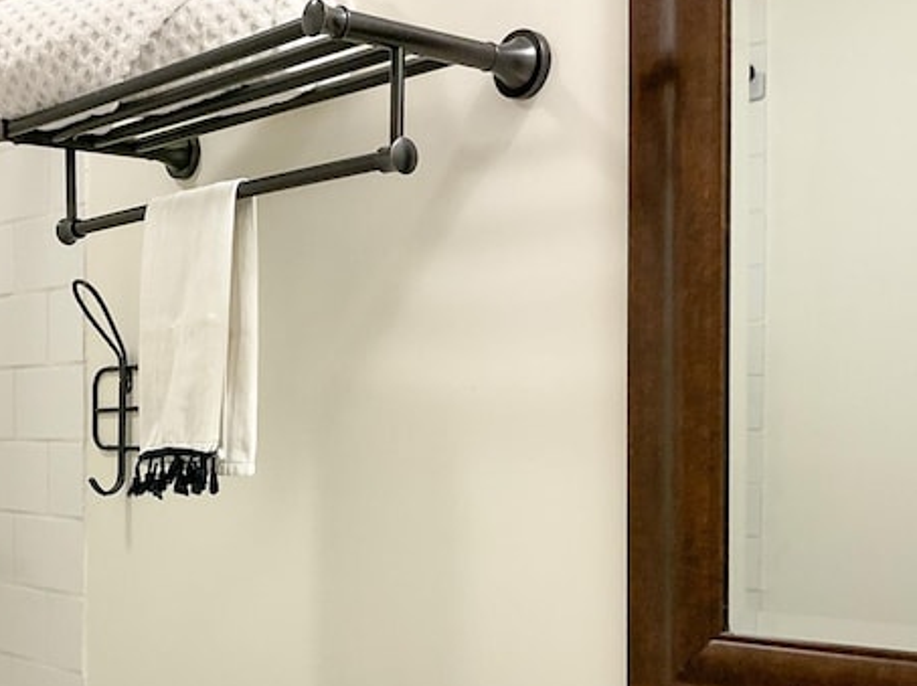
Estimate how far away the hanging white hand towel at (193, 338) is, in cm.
156.8
